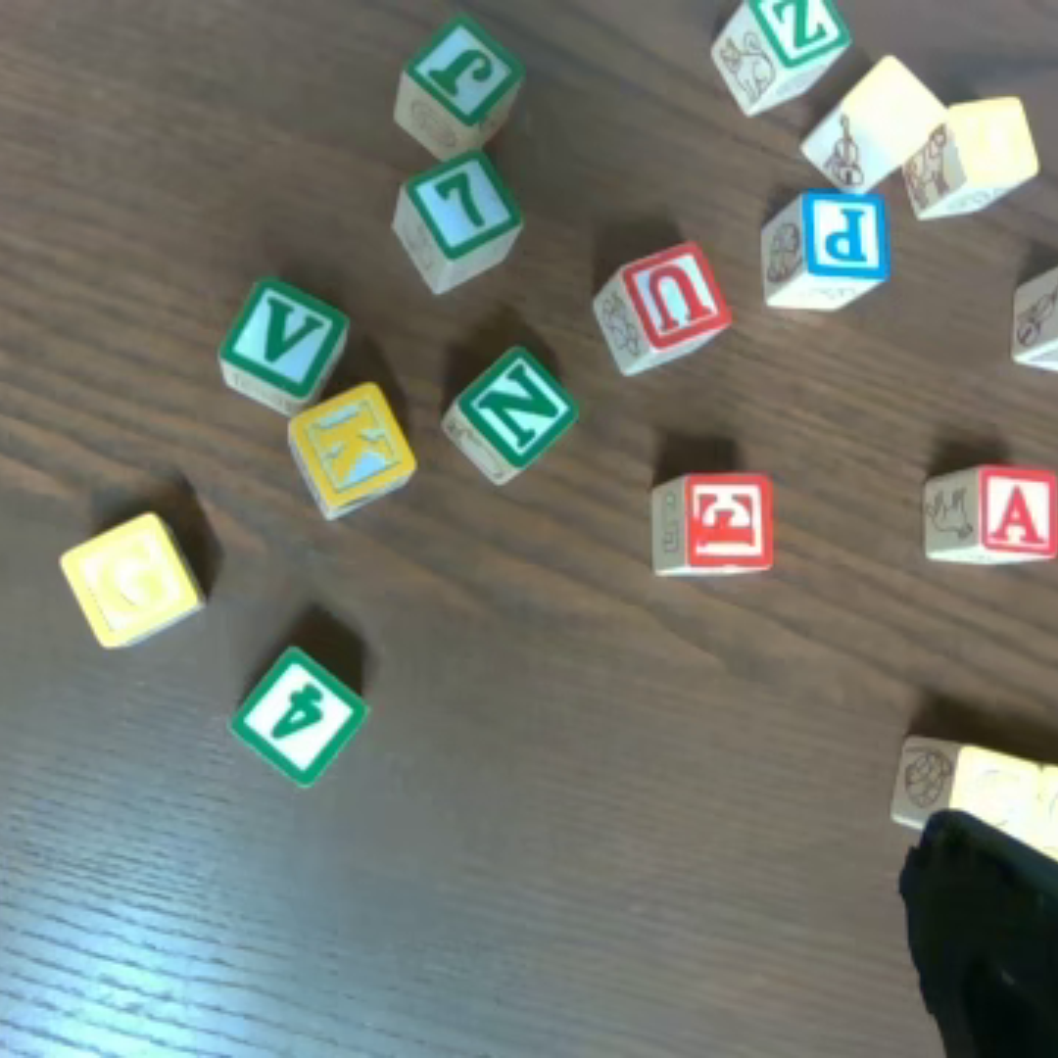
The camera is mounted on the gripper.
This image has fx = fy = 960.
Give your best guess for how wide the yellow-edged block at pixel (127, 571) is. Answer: about 0.031 m
